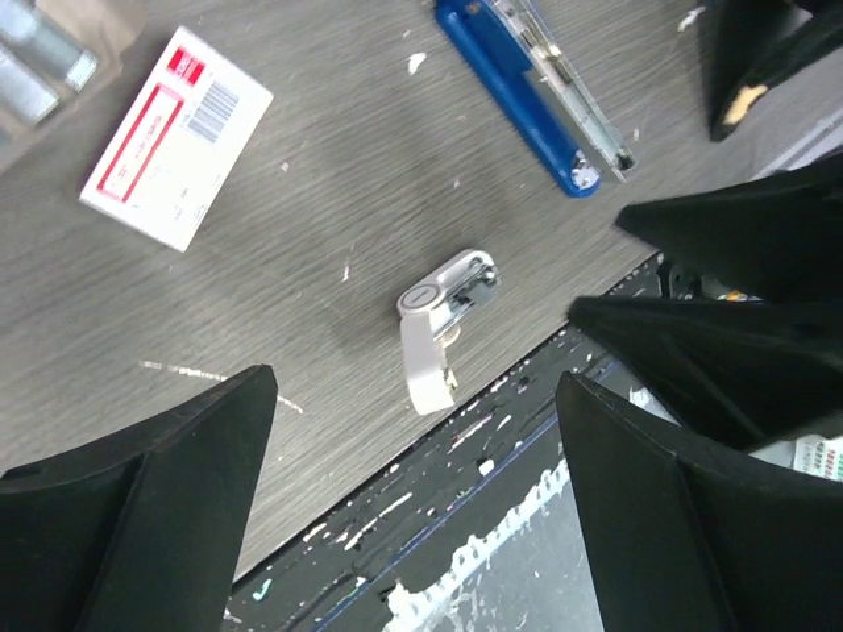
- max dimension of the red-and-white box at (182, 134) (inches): 3
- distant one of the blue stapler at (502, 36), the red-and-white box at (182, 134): blue stapler
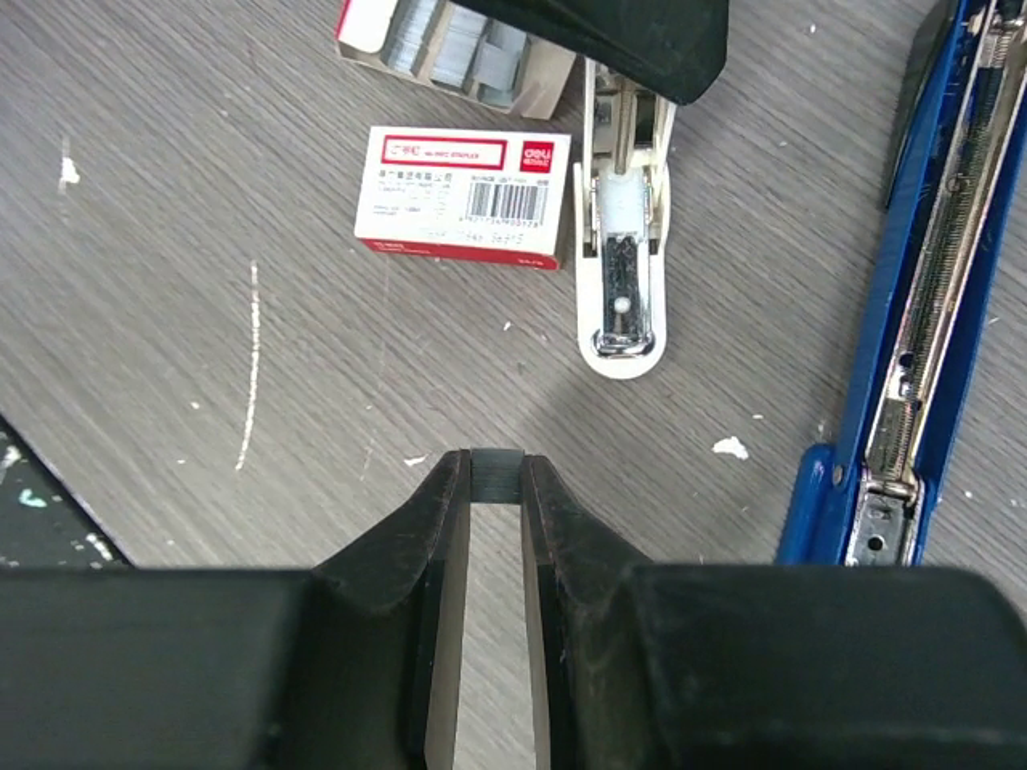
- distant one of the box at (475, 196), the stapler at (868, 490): box
